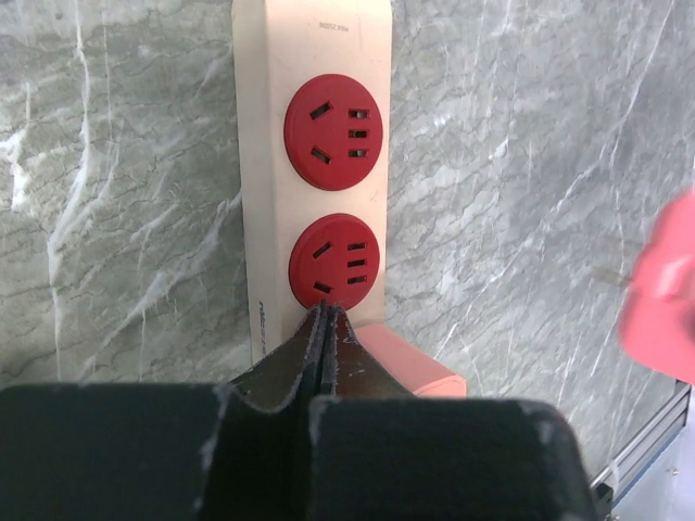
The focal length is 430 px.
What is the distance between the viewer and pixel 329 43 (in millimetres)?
129

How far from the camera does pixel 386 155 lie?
0.15 metres

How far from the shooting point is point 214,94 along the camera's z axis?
0.471 ft

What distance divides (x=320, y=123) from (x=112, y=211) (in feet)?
0.24

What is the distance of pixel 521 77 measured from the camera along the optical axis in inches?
8.82

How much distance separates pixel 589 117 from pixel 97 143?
275 millimetres

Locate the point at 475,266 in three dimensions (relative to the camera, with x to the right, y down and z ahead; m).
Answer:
(0.073, 0.002, 0.240)

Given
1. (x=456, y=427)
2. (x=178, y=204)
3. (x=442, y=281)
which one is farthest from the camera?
(x=442, y=281)

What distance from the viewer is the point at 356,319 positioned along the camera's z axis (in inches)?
6.42

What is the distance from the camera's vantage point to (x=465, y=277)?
0.779ft

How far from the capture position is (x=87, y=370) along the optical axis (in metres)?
0.14

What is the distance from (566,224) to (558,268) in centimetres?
3.1

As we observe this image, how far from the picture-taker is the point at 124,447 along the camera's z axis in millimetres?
31

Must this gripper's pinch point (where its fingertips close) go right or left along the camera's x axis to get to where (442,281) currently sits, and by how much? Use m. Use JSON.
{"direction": "right", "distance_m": 0.058}

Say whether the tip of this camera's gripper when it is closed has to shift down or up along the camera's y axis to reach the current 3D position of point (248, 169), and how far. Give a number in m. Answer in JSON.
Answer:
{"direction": "up", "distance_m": 0.050}

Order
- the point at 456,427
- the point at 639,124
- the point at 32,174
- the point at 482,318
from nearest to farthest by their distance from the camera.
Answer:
1. the point at 456,427
2. the point at 32,174
3. the point at 482,318
4. the point at 639,124

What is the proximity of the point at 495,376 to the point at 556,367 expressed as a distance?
0.08 metres

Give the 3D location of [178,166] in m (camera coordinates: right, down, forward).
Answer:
(-0.056, -0.033, 0.143)

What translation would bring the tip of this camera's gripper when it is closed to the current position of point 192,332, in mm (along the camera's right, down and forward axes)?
(-52, 8, 10)

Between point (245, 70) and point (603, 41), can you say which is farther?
point (603, 41)

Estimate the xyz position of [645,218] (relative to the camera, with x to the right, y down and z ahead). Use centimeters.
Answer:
(24.6, -3.7, 34.6)

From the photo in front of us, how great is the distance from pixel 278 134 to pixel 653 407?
0.54 m

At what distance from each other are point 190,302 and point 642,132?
13.15 inches

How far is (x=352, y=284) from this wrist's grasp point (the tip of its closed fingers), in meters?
0.01

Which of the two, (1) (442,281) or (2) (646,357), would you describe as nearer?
(2) (646,357)

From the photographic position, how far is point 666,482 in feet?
1.81
